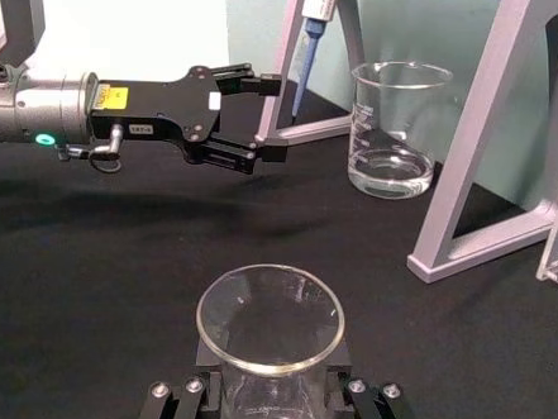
What's the depth of the spot at pixel (167,72) in this frame?
1) 372 mm
2) 1036 mm
3) 621 mm
=> 2
In the actual world, the spot at pixel (162,261) is how far from the spot at pixel (157,47)?
1) 715 mm
2) 448 mm
3) 1139 mm
4) 1816 mm
=> 1
Range to the spot at pixel (157,47)?
1) 2831 mm
2) 1415 mm
3) 2001 mm
4) 1000 mm
=> 4
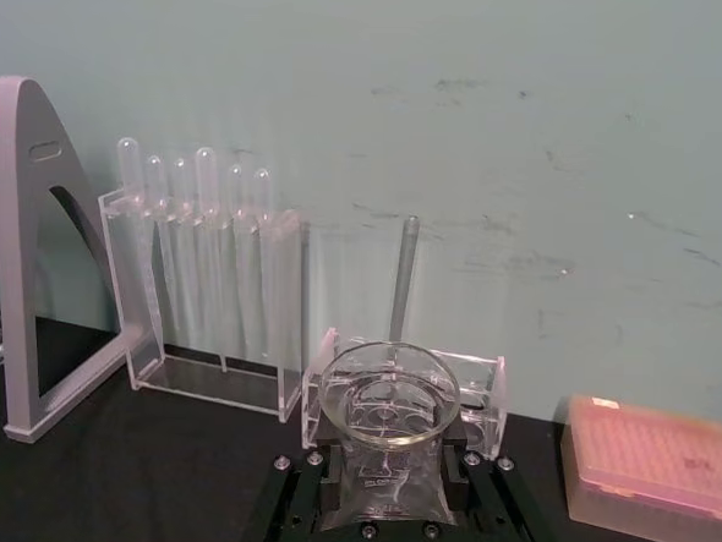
What's the depth of the spot at pixel (388,165) in this frame?
1) 383 mm
2) 753 mm
=> 1
In the actual world, the spot at pixel (388,165) is how far from the spot at pixel (464,299)?
1) 71 mm
2) 131 mm
=> 2
Range to the spot at pixel (464,299)?
1) 205 mm
2) 1698 mm
3) 839 mm
4) 415 mm
=> 4
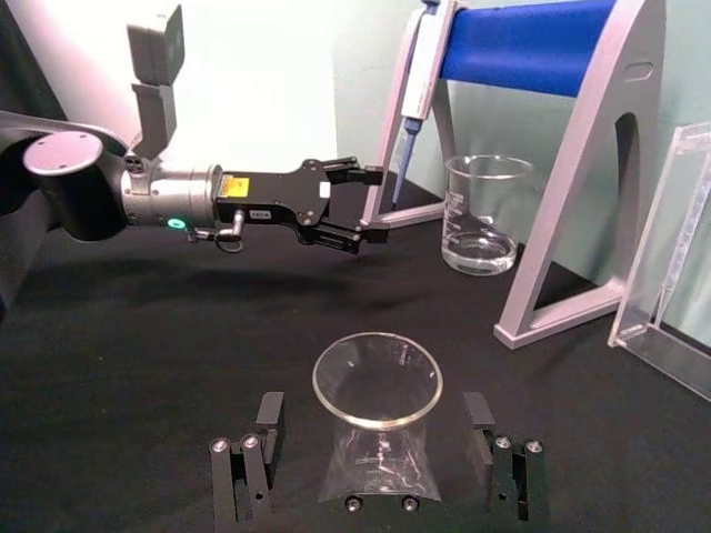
What's the depth of the spot at pixel (109,328) in this frame?
1) 720 mm
2) 426 mm
3) 252 mm
4) 149 mm
=> 2
In the actual world, the spot at pixel (432,231) is how far from the spot at pixel (634,209)?
1) 155 mm
2) 91 mm
3) 53 mm
4) 264 mm
=> 4
Range to the spot at pixel (22,348)?
1) 404 mm
2) 222 mm
3) 734 mm
=> 1
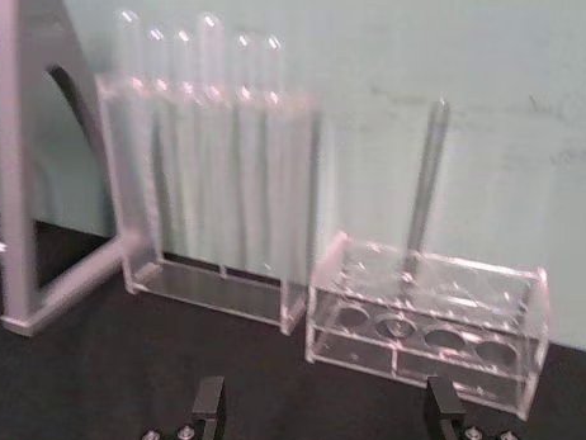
What's the depth of the spot at pixel (392,358) in this frame?
1) 666 mm
2) 368 mm
3) 112 mm
4) 204 mm
=> 2
In the actual world, the spot at pixel (94,128) is how far from the spot at pixel (102,223)?
1) 297 mm
2) 143 mm
3) 616 mm
=> 2
Range to the spot at pixel (430,72)?
1) 969 mm
2) 1618 mm
3) 580 mm
4) 347 mm
=> 4
